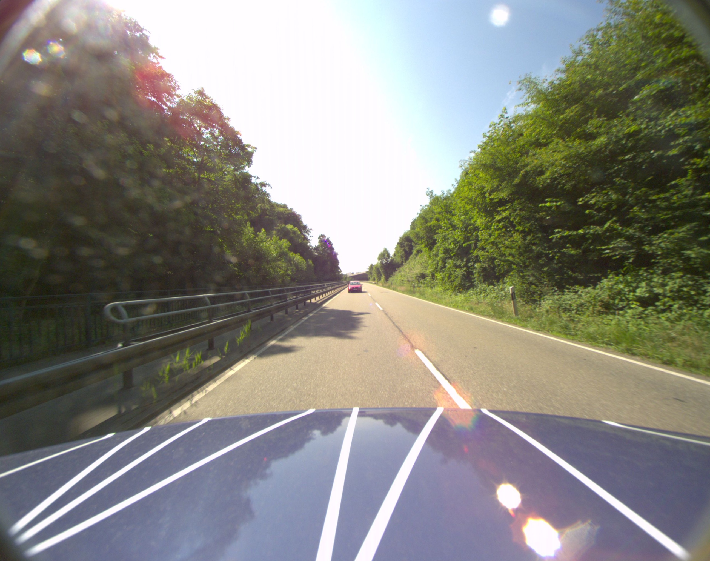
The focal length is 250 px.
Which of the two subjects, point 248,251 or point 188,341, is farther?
point 248,251

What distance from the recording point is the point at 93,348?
5592 mm

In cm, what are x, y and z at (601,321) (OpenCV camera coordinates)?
(654, 101, 665)

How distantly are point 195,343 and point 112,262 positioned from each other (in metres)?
11.6

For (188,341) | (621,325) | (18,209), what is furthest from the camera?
(18,209)

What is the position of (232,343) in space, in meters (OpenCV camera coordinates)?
(-3.35, 1.61, 6.72)

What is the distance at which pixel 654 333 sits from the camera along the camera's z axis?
4.77 metres

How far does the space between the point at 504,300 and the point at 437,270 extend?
9.19m

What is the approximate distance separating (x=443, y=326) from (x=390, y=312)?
4.27 metres

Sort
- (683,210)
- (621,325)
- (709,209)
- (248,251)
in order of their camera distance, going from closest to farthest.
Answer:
1. (709,209)
2. (683,210)
3. (621,325)
4. (248,251)

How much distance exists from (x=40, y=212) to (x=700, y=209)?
704 inches

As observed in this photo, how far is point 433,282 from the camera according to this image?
22733mm

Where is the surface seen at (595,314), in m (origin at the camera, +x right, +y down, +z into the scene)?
(6.37, 0.82, 6.63)

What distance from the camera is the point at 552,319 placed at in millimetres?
7517

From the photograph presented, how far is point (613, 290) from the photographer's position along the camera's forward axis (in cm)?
698

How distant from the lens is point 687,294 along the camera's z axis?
5.21 meters

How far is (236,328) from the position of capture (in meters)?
6.12

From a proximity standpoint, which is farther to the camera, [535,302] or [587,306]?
[535,302]

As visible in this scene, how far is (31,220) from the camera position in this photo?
26.6 feet

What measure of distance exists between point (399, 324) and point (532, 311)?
4470 millimetres

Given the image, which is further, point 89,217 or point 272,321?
point 89,217

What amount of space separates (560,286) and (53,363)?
1352 cm

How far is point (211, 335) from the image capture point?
4936mm
